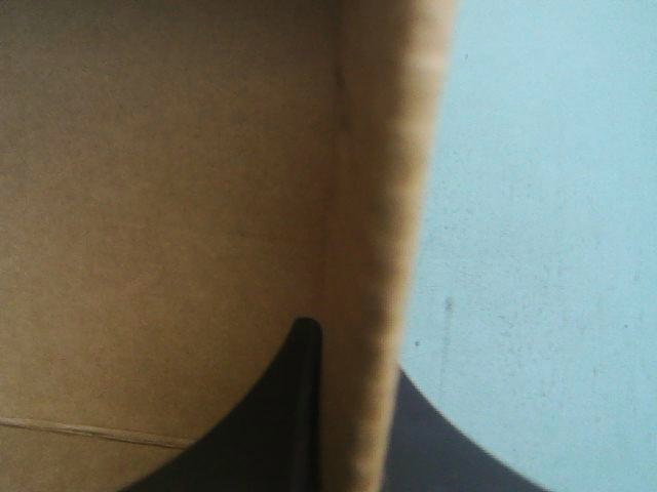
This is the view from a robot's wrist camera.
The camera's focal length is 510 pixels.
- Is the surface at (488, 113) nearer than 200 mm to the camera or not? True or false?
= false
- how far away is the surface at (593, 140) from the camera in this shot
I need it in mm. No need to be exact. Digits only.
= 422
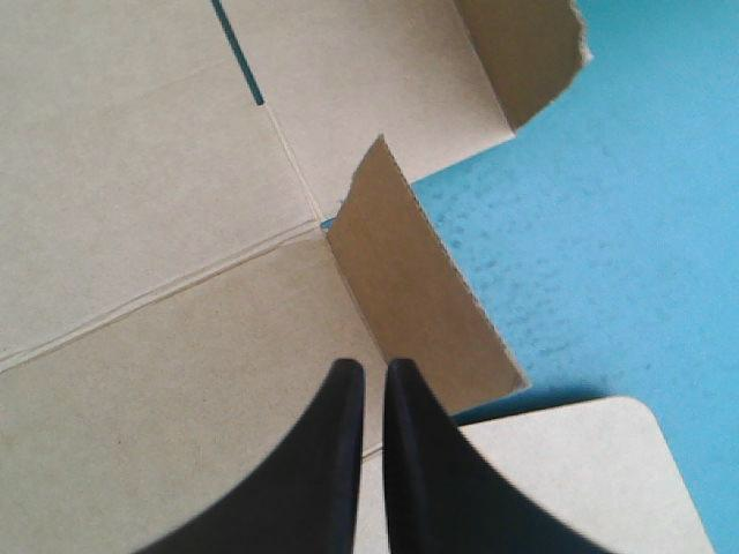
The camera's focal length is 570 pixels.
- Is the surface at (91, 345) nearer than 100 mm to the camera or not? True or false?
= false
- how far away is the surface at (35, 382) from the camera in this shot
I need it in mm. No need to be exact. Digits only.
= 236
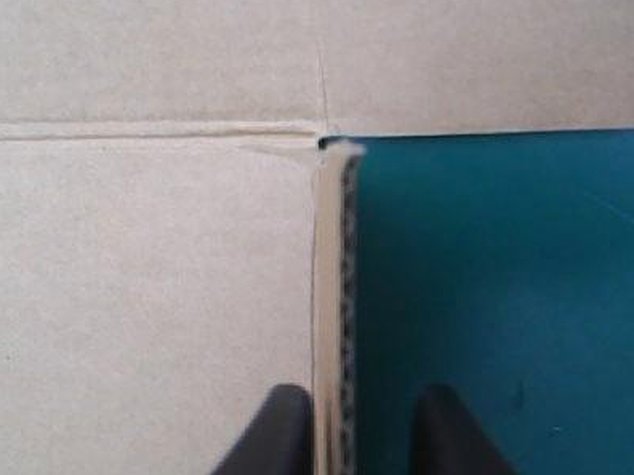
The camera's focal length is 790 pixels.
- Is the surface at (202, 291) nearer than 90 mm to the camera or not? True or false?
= false
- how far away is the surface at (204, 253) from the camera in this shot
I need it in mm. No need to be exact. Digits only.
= 178
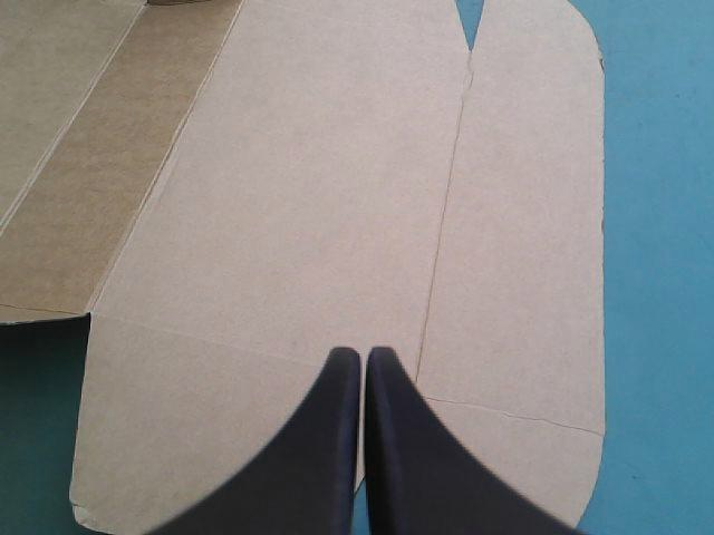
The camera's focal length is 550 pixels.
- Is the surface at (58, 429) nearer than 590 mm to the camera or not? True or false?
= true
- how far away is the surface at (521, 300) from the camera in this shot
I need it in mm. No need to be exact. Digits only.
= 322
